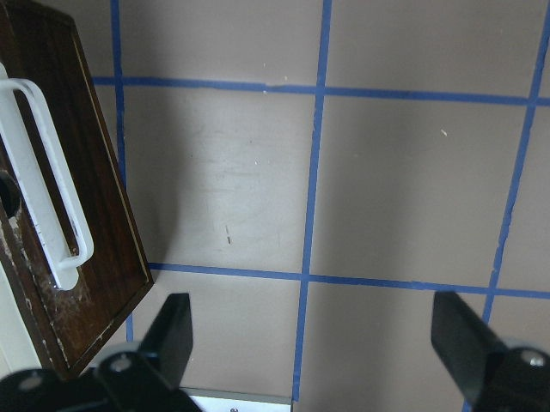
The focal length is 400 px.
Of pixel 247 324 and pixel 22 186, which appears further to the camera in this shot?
pixel 247 324

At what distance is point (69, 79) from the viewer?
428mm

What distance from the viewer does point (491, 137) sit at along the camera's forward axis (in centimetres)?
46.3

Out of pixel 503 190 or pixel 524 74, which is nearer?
pixel 524 74

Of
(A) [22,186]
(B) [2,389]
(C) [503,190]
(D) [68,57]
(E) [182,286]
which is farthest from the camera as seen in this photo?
(E) [182,286]

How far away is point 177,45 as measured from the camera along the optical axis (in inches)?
17.97

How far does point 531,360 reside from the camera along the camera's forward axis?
0.098 m

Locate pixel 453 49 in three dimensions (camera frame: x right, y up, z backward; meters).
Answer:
(0.188, 0.170, -0.440)

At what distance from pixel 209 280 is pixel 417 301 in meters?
0.272

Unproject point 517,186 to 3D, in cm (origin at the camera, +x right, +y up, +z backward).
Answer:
(27.9, 2.1, -47.6)

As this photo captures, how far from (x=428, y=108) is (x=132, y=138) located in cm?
35.0

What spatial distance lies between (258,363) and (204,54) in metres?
0.408

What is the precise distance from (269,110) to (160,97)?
0.129 meters

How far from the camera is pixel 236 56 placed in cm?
45.6

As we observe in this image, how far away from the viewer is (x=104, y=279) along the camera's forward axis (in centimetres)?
42.4

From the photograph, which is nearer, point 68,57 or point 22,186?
point 22,186

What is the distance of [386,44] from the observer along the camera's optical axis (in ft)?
1.454

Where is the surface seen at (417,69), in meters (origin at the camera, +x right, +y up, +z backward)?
(0.151, 0.150, -0.448)

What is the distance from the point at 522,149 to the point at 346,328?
30.8 cm

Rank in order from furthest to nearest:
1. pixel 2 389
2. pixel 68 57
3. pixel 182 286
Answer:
pixel 182 286, pixel 68 57, pixel 2 389

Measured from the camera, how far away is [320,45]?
44.8 cm

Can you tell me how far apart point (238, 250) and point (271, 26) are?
0.270 metres

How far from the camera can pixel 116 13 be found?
0.452 m
